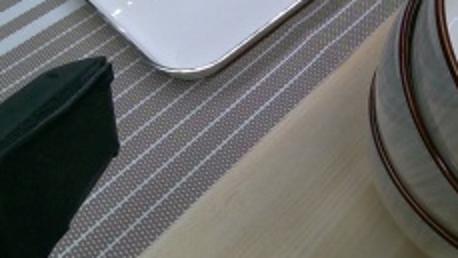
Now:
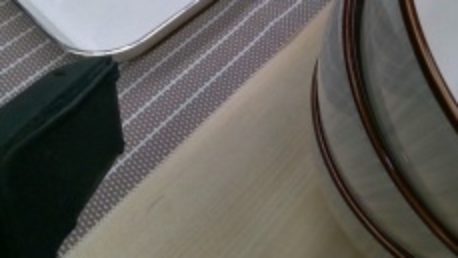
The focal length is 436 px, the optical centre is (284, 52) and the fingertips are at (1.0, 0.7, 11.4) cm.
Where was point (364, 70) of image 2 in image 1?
[415, 85]
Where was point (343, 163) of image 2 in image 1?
[396, 158]
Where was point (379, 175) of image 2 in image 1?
[427, 165]
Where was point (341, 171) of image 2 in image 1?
[394, 165]
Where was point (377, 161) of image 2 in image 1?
[425, 153]
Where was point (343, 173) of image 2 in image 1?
[396, 166]
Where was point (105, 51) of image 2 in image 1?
[188, 68]
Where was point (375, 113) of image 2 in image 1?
[423, 118]
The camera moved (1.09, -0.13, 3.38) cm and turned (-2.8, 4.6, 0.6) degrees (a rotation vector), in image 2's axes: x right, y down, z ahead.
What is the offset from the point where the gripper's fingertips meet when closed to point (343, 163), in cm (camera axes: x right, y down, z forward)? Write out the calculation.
Same point in image 1: (396, 158)
Lens distortion: small
Corrected for the turn = (396, 158) rotated by (2.8, -4.6, -0.6) degrees = (359, 133)
Disparity in y = 133 - 163 = -30 px
Pixels from centre = 133 - 52 = 81 px
Depth = (focal length * move down - pixels from centre * move ahead) / disparity = (436 * (-0.13) - 81 * 3.38) / (-30) = (-56.68 - 273.78) / (-30) = -330.46 / (-30) = 11.0 cm
Right of the camera = (x - centre x) * depth / focal length = (343 - 284) * 11.0 / 436 = 1.5 cm
Down from the camera = (y - centre y) * depth / focal length = (163 - 52) * 11.0 / 436 = 2.8 cm
From the fingertips = (right, down, depth) - fingertips = (1.5, 2.8, 11.0) - (1.0, 0.7, 11.4) = (0.5, 2.1, -0.4) cm
Between the fingers? no
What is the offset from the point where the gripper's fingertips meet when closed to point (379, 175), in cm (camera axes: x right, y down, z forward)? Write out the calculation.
Same point in image 1: (427, 165)
Lens distortion: small
Corrected for the turn = (427, 165) rotated by (2.8, -4.6, -0.6) degrees = (389, 139)
Disparity in y = 139 - 175 = -36 px
Pixels from centre = 139 - 52 = 87 px
Depth = (focal length * move down - pixels from centre * move ahead) / disparity = (436 * (-0.13) - 87 * 3.38) / (-36) = (-56.68 - 294.06) / (-36) = -350.74 / (-36) = 9.7 cm
Right of the camera = (x - centre x) * depth / focal length = (379 - 284) * 9.7 / 436 = 2.1 cm
Down from the camera = (y - centre y) * depth / focal length = (175 - 52) * 9.7 / 436 = 2.7 cm
From the fingertips = (right, down, depth) - fingertips = (2.1, 2.7, 9.7) - (1.0, 0.7, 11.4) = (1.1, 2.0, -1.7) cm
Between the fingers? maybe
